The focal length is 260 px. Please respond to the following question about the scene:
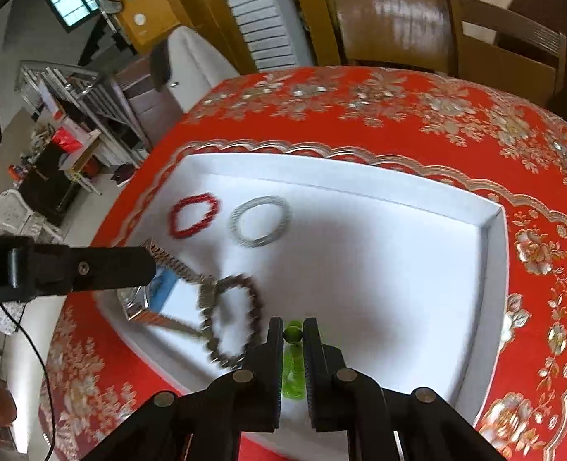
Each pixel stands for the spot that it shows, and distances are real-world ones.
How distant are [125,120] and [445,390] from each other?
95.40 inches

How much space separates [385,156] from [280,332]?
21.6 cm

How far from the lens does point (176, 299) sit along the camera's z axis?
22.2 cm

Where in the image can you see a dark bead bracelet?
(235, 319)

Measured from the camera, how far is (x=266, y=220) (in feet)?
0.781

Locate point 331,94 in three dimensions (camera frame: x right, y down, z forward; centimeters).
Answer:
(7.1, -20.8, 34.2)

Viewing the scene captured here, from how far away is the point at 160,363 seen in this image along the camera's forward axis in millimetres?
168

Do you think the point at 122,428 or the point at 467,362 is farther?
the point at 467,362

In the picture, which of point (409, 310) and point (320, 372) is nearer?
point (320, 372)

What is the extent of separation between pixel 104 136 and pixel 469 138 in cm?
261.7

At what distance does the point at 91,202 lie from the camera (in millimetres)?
2168

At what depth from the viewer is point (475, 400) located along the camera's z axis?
0.093 m

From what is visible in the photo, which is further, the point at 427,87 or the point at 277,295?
the point at 427,87

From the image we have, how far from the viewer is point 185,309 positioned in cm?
21.3

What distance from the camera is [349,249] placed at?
199 millimetres

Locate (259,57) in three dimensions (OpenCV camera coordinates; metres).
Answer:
(-0.100, -0.726, 0.881)

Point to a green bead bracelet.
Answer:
[293,371]

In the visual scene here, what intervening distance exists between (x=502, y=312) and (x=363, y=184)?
152 millimetres

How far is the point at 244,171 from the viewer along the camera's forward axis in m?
0.273
